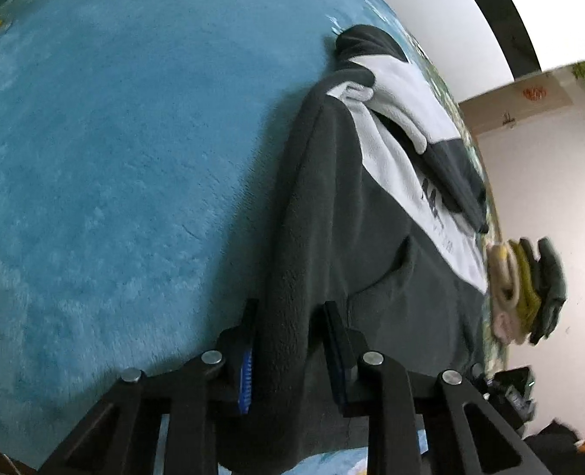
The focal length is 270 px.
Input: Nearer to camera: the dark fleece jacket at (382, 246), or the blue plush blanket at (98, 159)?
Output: blue plush blanket
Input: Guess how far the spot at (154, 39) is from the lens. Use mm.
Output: 105
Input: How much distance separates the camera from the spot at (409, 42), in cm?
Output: 80.8
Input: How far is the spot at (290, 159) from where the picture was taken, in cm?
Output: 14.3
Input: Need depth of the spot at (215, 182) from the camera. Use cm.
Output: 11.7
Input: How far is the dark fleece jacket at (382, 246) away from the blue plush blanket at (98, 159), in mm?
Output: 176
